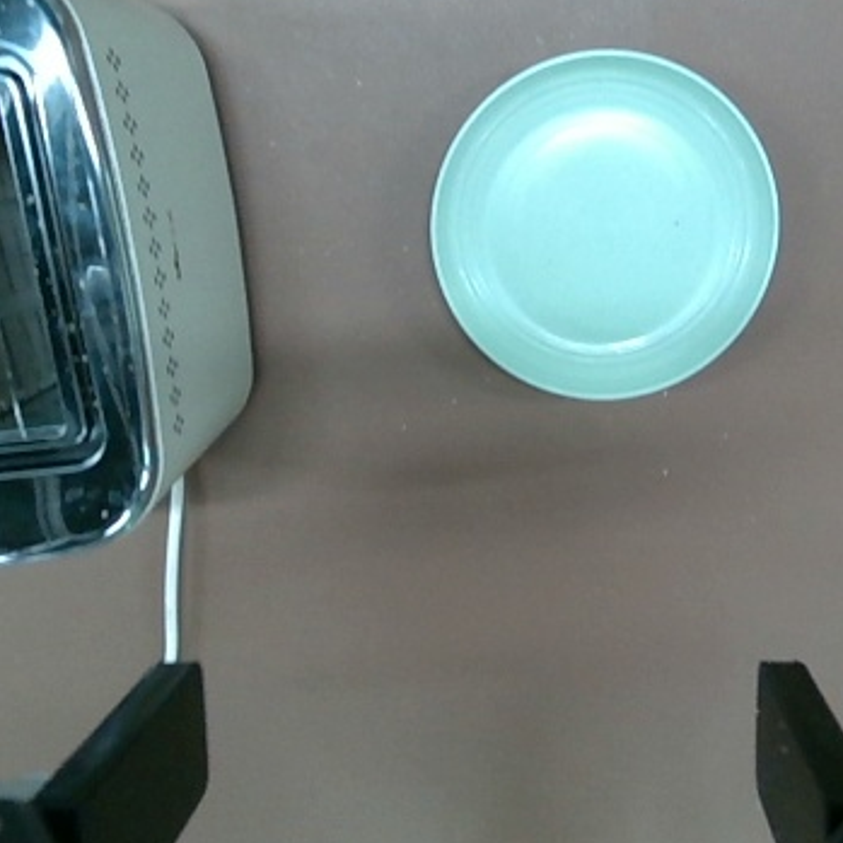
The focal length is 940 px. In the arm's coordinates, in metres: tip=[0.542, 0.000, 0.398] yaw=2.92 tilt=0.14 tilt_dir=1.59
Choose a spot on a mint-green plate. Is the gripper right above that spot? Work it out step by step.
Mint-green plate: at (605, 225)
Where the gripper would land: (502, 281)
Error right in the image ≈ 0.061 m
Error up in the image ≈ 0.031 m
Image right, in the arm's axes = (cos(yaw), sin(yaw)) = (cos(2.92), sin(2.92)) = (-0.976, 0.220)
Image up, in the arm's axes = (-sin(yaw), cos(yaw)) = (-0.220, -0.976)
Move = error right · image right + error up · image up = 0.061 · (-0.976, 0.220) + 0.031 · (-0.220, -0.976) = (-0.066, -0.017) m
Target = tip + move = (0.542, 0.000) + (-0.066, -0.017) = (0.476, -0.017) m
Length of the move = √((-0.066)² + (-0.017)²) = 0.068 m
Lined up (within 0.02 m)? 0.068 ≥ 0.02, so no
